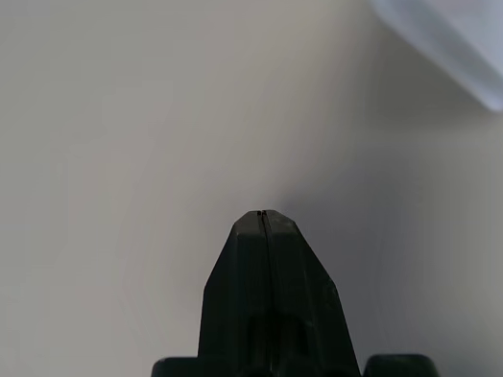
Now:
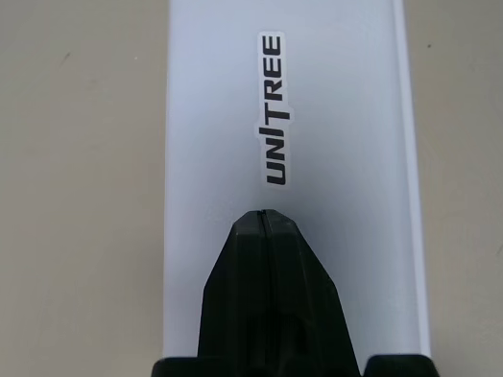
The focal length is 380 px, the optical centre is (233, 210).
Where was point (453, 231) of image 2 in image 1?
out of view
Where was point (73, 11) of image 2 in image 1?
out of view
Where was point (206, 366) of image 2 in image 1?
on the gripper
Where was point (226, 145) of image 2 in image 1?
out of view
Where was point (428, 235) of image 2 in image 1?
out of view
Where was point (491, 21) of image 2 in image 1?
out of view
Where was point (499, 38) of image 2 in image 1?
out of view
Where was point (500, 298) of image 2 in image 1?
out of view
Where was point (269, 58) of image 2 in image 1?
out of view
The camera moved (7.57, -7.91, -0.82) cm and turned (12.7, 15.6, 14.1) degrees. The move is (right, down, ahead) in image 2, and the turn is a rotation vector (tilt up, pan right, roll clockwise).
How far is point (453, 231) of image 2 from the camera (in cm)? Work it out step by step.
Match in image 1: out of view, so can't triangulate
Depth by eye ~ 12.9 cm
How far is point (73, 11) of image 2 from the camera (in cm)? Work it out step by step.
Match in image 1: out of view, so can't triangulate
Depth by eye ~ 17.4 cm
